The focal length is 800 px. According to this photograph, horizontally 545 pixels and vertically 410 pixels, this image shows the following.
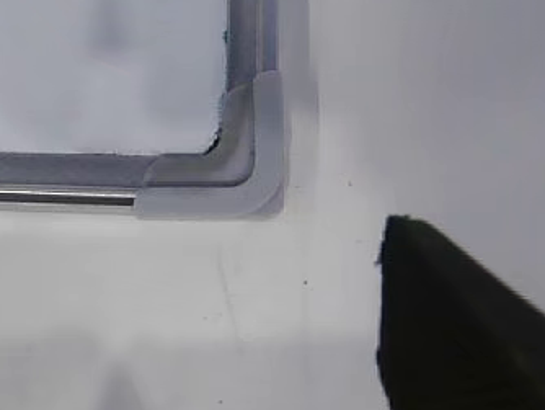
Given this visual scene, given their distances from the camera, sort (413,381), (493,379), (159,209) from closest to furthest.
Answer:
(493,379) → (413,381) → (159,209)

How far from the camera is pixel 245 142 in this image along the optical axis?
260 millimetres

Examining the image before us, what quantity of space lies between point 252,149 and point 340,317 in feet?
0.197

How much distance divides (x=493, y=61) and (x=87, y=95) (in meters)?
0.141

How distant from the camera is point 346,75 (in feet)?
0.906

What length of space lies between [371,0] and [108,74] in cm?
9.6

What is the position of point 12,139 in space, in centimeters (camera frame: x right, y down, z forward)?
(-8.5, -2.1, 25.6)

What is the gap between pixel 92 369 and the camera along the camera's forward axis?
253 millimetres

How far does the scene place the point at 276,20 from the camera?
0.274 m

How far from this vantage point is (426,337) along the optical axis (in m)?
0.106

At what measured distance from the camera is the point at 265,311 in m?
0.263

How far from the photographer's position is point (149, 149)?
10.28 inches

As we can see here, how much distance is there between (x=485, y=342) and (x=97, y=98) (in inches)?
7.70

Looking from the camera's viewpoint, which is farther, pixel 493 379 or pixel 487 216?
pixel 487 216

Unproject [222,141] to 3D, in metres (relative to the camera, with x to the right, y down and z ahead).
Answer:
(-0.016, -0.021, 0.260)

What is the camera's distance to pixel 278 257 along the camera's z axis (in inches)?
10.44

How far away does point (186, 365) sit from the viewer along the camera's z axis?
0.257 metres

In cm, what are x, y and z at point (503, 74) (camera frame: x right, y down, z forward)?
(7.9, -4.5, 28.4)

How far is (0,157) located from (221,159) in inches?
2.80

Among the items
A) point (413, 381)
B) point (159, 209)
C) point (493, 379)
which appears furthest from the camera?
point (159, 209)

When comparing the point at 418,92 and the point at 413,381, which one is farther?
the point at 418,92

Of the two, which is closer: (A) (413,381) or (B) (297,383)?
(A) (413,381)

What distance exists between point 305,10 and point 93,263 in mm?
113
